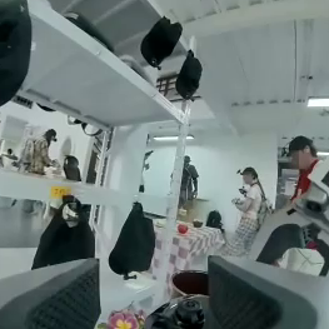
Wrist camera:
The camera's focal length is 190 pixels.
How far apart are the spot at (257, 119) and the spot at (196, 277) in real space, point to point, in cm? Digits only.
389.8
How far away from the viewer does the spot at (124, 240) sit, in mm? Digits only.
589
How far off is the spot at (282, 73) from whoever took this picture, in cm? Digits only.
233.6
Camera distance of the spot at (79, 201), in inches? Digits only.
17.8
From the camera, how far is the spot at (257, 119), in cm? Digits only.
377.3
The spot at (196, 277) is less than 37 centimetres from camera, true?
no
